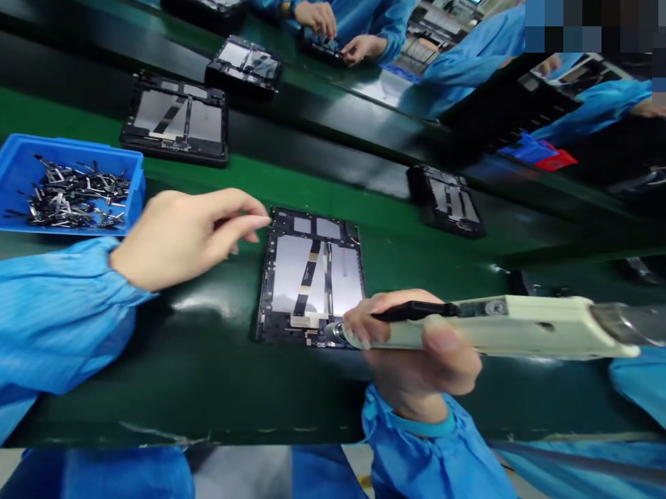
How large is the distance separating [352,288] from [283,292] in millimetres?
105

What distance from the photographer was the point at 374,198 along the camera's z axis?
519mm

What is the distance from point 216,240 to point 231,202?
3.6cm

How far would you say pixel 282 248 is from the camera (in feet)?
0.960

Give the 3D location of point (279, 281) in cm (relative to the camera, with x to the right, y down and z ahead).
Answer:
(-6.4, 5.4, 26.6)

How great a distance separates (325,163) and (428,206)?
26.1 cm

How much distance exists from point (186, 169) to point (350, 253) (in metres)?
0.325

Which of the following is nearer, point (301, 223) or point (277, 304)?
point (277, 304)

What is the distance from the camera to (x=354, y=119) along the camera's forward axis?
0.724 m

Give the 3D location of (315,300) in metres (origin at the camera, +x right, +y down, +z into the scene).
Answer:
(-0.023, 0.087, 0.285)

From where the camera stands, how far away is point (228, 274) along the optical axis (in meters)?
0.267

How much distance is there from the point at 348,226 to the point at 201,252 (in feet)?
0.938

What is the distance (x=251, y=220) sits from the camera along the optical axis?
15.7 centimetres

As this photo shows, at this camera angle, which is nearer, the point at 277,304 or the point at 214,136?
the point at 277,304

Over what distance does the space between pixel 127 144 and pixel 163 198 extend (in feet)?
0.891

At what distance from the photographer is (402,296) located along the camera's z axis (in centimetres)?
18.2

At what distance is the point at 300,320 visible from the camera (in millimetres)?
260

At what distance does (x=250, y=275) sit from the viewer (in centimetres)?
27.9

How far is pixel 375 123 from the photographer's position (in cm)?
77.3

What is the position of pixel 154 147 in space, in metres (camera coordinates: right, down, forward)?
(-0.252, -0.200, 0.256)
